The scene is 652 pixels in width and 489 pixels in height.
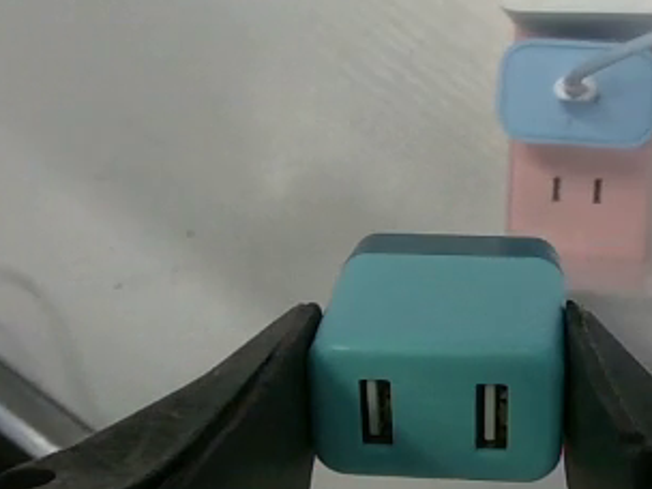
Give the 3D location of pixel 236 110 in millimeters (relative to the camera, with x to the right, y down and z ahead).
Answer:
(-32, -49, 319)

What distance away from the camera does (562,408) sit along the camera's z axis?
126mm

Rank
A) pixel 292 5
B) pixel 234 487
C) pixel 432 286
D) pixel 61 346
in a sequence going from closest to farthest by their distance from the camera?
pixel 234 487
pixel 432 286
pixel 292 5
pixel 61 346

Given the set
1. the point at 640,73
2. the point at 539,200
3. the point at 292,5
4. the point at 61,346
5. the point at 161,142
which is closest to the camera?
the point at 640,73

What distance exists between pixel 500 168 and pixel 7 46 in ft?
0.646

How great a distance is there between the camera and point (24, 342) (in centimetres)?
36.1

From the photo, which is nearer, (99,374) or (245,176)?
(245,176)

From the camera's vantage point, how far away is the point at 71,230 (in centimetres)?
34.8

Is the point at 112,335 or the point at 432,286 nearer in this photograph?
the point at 432,286

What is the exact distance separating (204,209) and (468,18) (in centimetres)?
12.1

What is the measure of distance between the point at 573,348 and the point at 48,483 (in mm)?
74

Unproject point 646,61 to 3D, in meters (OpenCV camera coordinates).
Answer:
(0.082, -0.047, 0.206)

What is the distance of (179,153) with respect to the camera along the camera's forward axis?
329 millimetres

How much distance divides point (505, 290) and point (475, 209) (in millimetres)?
158

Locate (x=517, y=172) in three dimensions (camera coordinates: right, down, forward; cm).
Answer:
(6.0, -2.3, 26.1)

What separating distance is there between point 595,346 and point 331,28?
21.1cm

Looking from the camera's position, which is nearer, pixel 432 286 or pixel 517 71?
pixel 432 286

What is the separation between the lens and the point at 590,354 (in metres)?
0.113

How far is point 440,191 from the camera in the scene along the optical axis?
11.73 inches

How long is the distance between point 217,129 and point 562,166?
132 millimetres

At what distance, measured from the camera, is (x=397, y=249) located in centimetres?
15.8

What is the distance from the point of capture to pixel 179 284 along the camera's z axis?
336 millimetres

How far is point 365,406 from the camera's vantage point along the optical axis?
13.0cm
